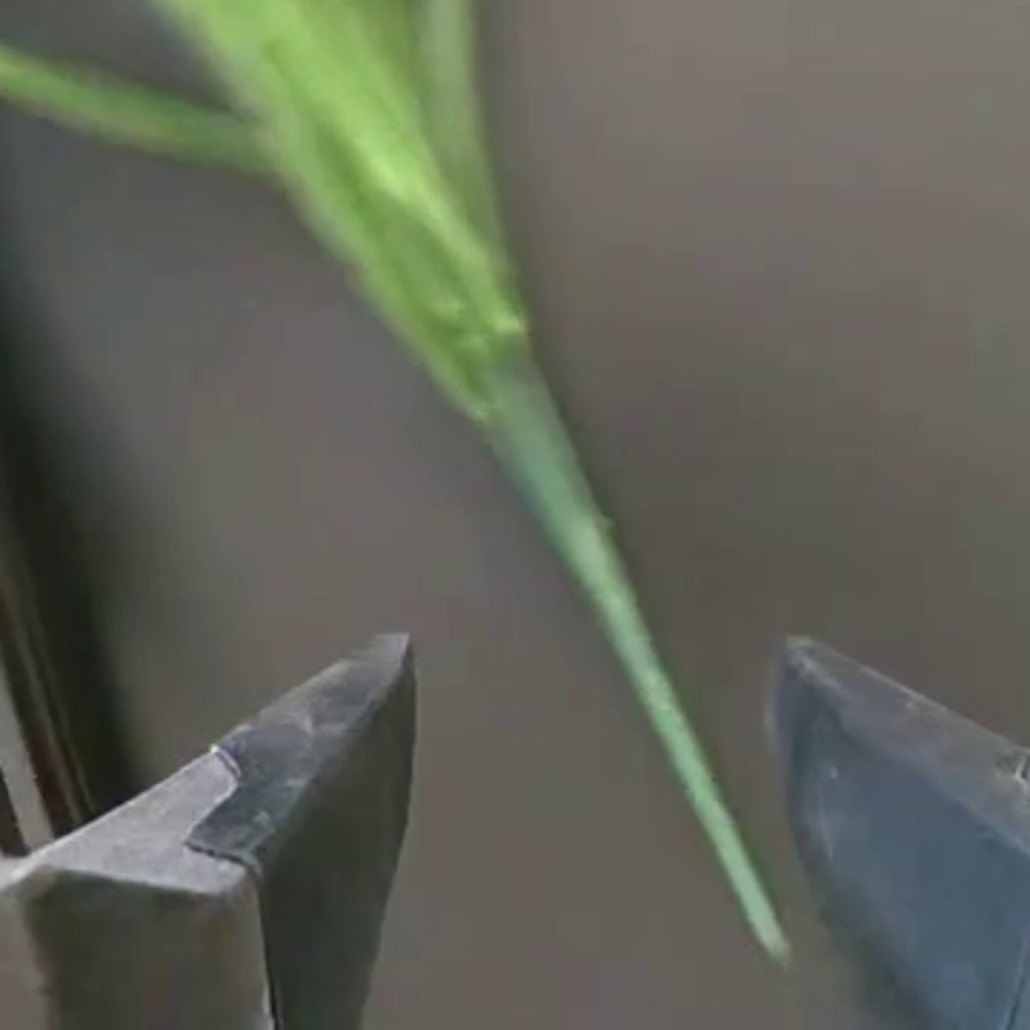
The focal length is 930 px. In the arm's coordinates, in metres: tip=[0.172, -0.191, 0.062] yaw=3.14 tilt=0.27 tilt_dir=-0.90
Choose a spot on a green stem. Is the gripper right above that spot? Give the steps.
Green stem: at (70, 95)
Going straight down, the gripper lands at: (636, 562)
Gap right in the picture ≈ -0.116 m
Gap up in the picture ≈ 0.095 m
Picture right, in the arm's axes = (cos(yaw), sin(yaw)) = (cos(3.14), sin(3.14)) = (-1.000, 0.002)
Picture up, in the arm's axes = (-sin(yaw), cos(yaw)) = (-0.002, -1.000)
Move = gap right × picture right + gap up × picture up = -0.116 × (-1.000, 0.002) + 0.095 × (-0.002, -1.000) = (0.116, -0.095) m
Goal = tip + move = (0.172, -0.191) + (0.116, -0.095) = (0.288, -0.286) m
Distance to move = √(0.116² + (-0.095)²) = 0.150 m
Lined up (within 0.02 m)? 0.150 ≥ 0.02, so no
